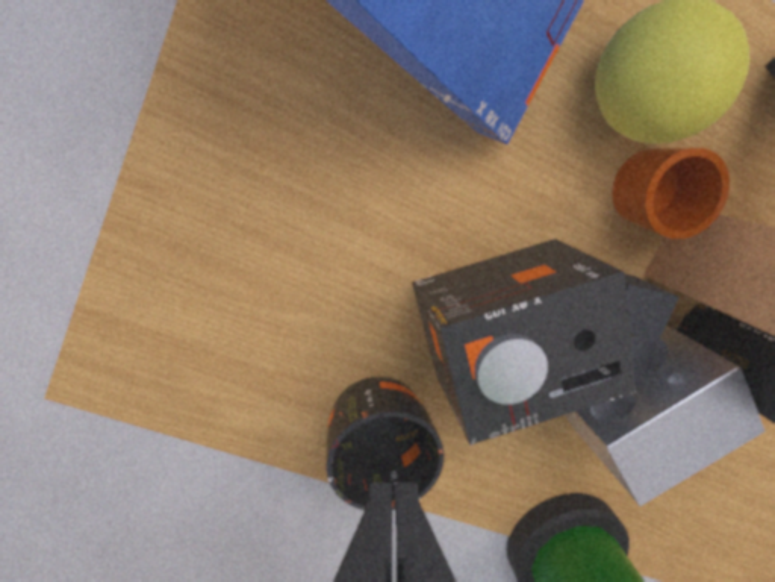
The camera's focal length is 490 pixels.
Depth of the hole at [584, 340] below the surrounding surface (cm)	0.8
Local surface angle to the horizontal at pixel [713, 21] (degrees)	35
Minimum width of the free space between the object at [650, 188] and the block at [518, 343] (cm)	3.8
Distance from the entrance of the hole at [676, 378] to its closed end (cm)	0.3
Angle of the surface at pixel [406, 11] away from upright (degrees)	44
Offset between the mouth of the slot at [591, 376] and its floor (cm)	1.1
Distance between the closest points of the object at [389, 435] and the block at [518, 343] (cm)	1.3
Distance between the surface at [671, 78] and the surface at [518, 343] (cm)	13.5
